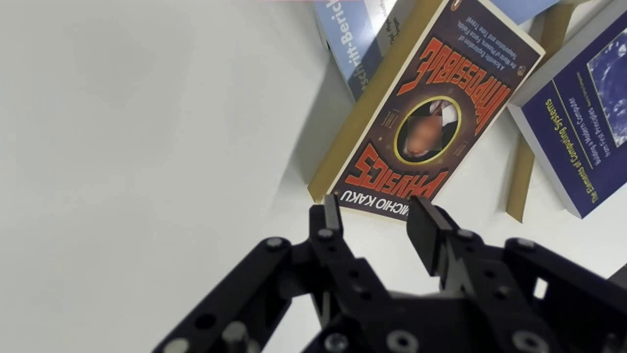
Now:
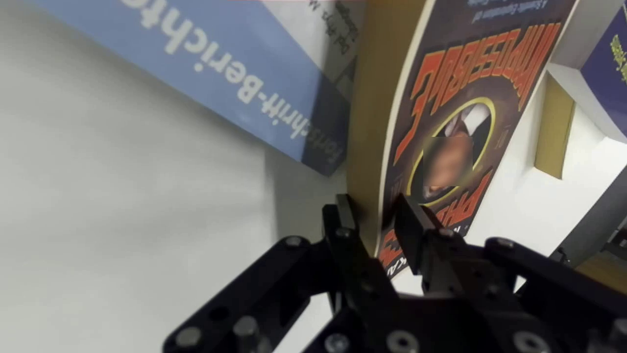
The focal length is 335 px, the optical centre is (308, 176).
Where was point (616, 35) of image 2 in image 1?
[548, 104]
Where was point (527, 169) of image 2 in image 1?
[499, 212]
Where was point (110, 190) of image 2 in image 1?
[264, 68]
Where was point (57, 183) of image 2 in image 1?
[248, 52]
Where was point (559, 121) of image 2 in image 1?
[524, 173]
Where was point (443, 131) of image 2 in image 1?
[429, 105]
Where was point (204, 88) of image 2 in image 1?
[329, 29]
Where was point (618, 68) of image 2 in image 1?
[556, 129]
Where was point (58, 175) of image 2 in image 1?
[251, 49]
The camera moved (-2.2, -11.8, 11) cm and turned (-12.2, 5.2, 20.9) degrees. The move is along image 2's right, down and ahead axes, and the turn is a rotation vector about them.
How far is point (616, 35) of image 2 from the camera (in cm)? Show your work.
Match in image 1: (548, 104)
Lens distortion: small
With the camera's turn undone = (548, 104) rotated by (12.2, -5.2, -20.9) degrees = (471, -49)
Disparity in x = 471 - 616 = -145 px
Pixels from centre = 471 - 308 = 163 px
Depth = (focal length * move right - pixels from centre * move ahead) / disparity = (335 * (-2.2) - 163 * 11) / (-145) = (-737 - 1793) / (-145) = -2530 / (-145) = 17.4 cm
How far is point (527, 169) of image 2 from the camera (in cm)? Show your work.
Match in image 1: (499, 212)
Lens distortion: small
With the camera's turn undone = (499, 212) rotated by (12.2, -5.2, -20.9) degrees = (452, 78)
Disparity in y = 78 - 169 = -91 px
Pixels from centre = 78 - 176 = -98 px
Depth = (focal length * move down - pixels from centre * move ahead) / disparity = (335 * (-11.8) - (-98) * 11) / (-91) = (-3953 - (-1078)) / (-91) = -2875 / (-91) = 31.6 cm
